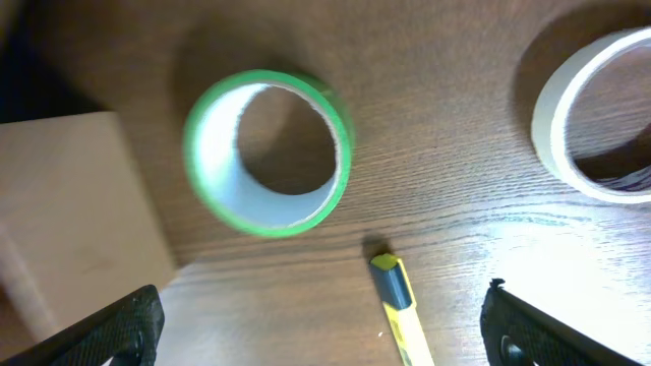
**quick check: the white roll at (627, 189) left or right of the tool tip**
That's right.

**Estimate depth: the yellow highlighter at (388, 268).**
8.7 inches, roughly.

**In a straight line, how far is the green tape roll at (265, 212) from the fingertips?**
4.6 inches from the fingertips.

**What's the along-axis gap between the gripper tips and the white roll at (627, 189)?**
3.9 inches from the fingertips.

**In which direction and by how much should the end effector translate sideways to align with the yellow highlighter?**
1.7 inches right or so.

